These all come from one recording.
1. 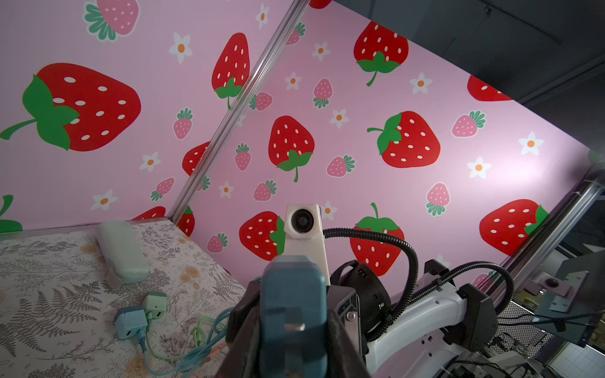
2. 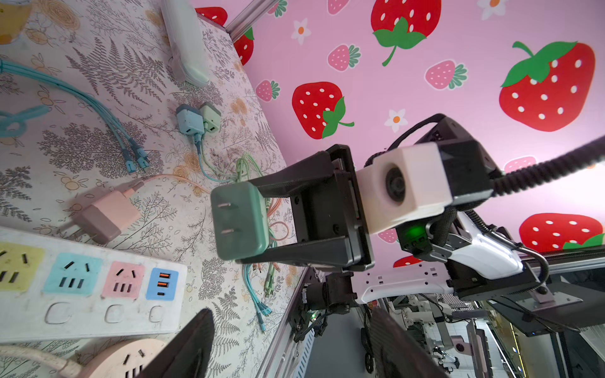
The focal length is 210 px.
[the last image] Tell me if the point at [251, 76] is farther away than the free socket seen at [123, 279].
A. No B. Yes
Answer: B
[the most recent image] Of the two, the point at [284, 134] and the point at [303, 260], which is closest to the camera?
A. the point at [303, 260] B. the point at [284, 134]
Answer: A
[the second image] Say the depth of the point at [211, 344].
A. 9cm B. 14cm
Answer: A
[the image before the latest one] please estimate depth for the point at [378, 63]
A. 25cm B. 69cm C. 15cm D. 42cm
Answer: B
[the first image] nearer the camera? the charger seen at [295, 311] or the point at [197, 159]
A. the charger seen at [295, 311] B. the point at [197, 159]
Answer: A
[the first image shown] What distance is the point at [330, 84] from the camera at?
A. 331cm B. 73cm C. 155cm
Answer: B
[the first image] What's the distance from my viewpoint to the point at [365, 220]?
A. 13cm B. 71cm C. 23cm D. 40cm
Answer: B
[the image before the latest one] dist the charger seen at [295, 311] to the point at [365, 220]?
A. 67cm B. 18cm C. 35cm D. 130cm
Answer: A
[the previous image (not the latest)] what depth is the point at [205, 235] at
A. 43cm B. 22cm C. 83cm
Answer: C
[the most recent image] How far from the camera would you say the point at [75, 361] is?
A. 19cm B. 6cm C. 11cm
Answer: A
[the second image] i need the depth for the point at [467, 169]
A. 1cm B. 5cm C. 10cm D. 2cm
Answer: C
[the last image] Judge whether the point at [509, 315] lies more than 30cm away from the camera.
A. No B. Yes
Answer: B
